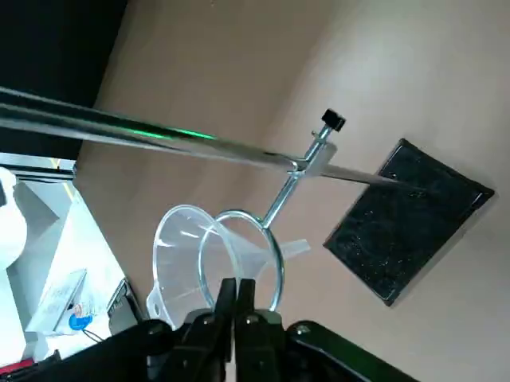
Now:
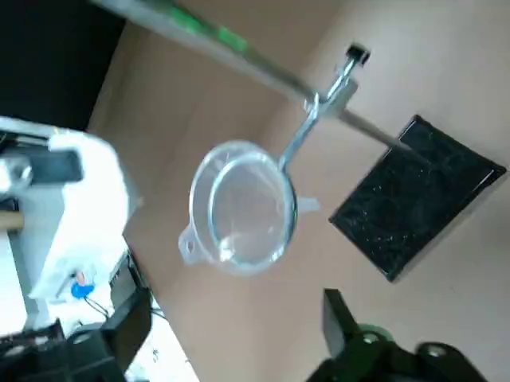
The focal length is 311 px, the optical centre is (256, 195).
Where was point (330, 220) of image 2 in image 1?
[324, 245]
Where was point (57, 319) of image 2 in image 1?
[56, 351]
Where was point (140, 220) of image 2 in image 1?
[136, 248]
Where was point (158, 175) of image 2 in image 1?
[151, 203]
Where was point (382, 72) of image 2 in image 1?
[366, 97]
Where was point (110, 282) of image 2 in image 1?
[108, 313]
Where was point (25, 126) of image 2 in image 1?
[16, 159]
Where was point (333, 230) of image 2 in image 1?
[328, 255]
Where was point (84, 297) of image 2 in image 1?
[83, 329]
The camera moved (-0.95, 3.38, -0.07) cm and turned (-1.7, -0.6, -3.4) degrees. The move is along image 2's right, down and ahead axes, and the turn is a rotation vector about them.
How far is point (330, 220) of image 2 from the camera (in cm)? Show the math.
Same point in image 1: (324, 245)
Lens distortion: small
With the camera's turn undone = (324, 245) rotated by (1.7, 0.6, 3.4) degrees = (324, 240)
Parallax in y = 240 - 220 = 20 px
Pixels from centre = 240 - 195 = 45 px
Depth = (focal length * move down - pixels from centre * move ahead) / parallax = (311 * 3.38 - 45 * (-0.07)) / 20 = (1051.18 - (-3.15)) / 20 = 1054.33 / 20 = 52.7 cm
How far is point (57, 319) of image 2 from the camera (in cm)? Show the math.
Same point in image 1: (56, 351)
Lens distortion: small
With the camera's turn undone = (56, 351) rotated by (1.7, 0.6, 3.4) degrees = (55, 327)
Parallax in y = 327 - 319 = 8 px, too small to triangulate
Estimated depth: about 127.9 cm
